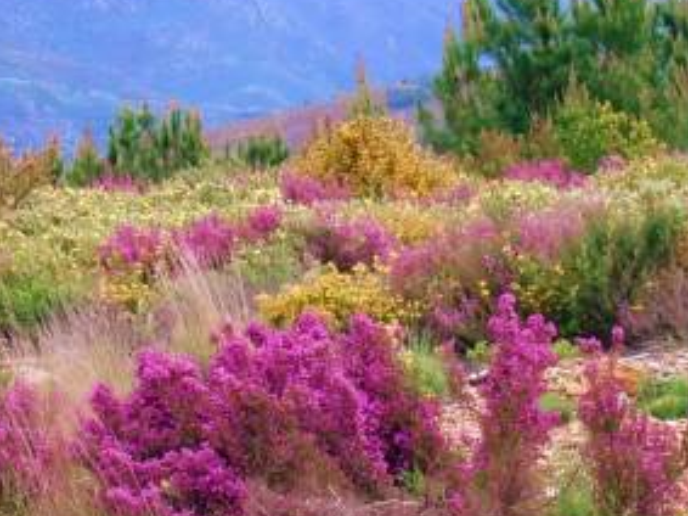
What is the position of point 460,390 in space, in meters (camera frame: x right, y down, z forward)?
(0.45, 0.52, 6.20)

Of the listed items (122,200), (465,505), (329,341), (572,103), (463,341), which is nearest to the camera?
(465,505)

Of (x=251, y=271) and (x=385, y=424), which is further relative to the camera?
(x=251, y=271)

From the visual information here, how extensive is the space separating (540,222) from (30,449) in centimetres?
473

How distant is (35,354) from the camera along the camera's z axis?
8295 mm

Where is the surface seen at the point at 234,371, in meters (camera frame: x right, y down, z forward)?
(-0.37, 0.38, 5.23)

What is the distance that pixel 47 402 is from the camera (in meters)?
6.05

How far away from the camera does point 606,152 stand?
22655 mm

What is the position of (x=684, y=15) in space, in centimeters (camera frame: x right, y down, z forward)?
(688, -491, 3247)

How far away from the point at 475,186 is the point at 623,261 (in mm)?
7306

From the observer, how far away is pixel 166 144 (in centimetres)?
3082

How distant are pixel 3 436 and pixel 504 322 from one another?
1.78m

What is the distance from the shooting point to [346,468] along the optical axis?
4.98 meters

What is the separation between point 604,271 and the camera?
8871 mm

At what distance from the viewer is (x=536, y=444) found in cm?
480

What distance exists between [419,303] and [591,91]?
17808mm

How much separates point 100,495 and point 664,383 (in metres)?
2.94

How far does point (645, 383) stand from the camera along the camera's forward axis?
22.4 feet

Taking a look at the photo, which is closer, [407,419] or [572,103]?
[407,419]

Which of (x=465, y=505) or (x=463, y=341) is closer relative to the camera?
(x=465, y=505)

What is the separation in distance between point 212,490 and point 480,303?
4.04 meters

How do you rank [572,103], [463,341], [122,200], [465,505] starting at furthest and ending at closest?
[572,103]
[122,200]
[463,341]
[465,505]

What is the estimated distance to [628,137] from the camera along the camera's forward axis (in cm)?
2345
